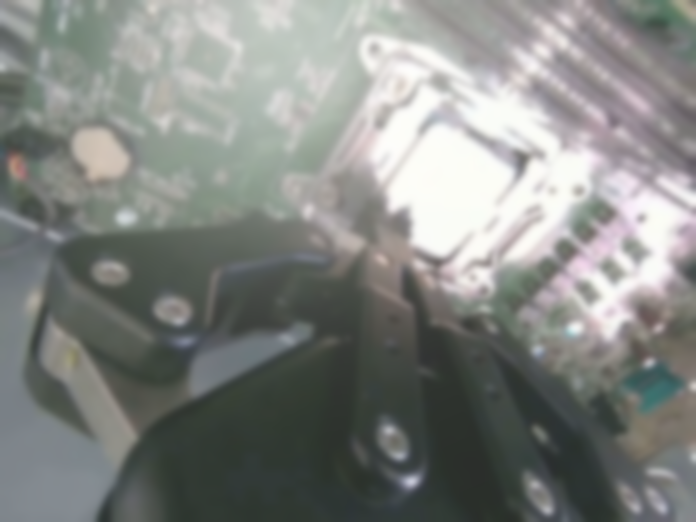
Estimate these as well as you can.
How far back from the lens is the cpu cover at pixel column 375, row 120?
Relative to the camera, the cpu cover at pixel column 375, row 120 sits at a depth of 148 millimetres.
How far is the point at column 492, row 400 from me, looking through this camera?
The photo places the point at column 492, row 400 at a depth of 80 millimetres.
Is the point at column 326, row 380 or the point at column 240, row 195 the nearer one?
Looking at the point at column 326, row 380 and the point at column 240, row 195, what sits nearer the lens is the point at column 326, row 380.
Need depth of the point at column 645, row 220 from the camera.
The camera is separated from the point at column 645, row 220 by 172 millimetres.
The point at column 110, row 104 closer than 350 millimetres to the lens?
Yes.
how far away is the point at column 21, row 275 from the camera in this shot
Seen from the camera, the point at column 21, row 275 lies at a depth of 150 millimetres.
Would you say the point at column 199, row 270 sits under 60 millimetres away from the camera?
No.
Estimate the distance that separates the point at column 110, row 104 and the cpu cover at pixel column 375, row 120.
Straight-line distance, the point at column 110, row 104 to the cpu cover at pixel column 375, row 120: 93 millimetres.
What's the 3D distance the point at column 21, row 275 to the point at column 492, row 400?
The distance from the point at column 21, row 275 to the point at column 492, row 400 is 159 millimetres.
